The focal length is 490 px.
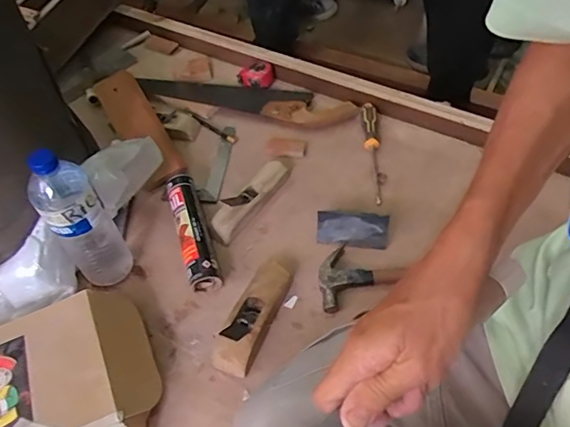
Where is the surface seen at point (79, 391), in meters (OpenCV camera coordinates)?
(-0.255, 0.221, 0.609)

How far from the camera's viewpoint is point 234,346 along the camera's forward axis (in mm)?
675

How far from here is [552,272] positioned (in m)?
0.413

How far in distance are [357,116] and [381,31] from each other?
0.976 m

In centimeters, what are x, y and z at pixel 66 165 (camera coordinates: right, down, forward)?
(-28.8, -6.3, 64.5)

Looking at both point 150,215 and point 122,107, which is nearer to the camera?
point 150,215

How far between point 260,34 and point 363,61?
1.238 ft

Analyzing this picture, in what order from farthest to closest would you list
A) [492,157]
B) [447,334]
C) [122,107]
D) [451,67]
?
[451,67] > [122,107] > [492,157] > [447,334]

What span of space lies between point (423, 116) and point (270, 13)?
71.4 centimetres

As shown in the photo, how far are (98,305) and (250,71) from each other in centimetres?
59.5

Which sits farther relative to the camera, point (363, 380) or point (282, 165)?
point (282, 165)

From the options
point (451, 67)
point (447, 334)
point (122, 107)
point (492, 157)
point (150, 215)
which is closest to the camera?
point (447, 334)

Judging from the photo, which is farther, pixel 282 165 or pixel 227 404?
pixel 282 165

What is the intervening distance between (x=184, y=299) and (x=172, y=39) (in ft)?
2.278

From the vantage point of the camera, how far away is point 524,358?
407mm

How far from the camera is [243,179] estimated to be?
0.899 metres

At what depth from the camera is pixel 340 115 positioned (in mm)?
1001

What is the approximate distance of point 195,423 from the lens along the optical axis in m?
0.649

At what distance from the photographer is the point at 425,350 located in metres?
0.290

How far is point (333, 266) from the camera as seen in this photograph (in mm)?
775

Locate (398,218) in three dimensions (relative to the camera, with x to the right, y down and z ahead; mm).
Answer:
(196, 9, 844)

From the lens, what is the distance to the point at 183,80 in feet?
3.647

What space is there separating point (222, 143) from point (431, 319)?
755mm
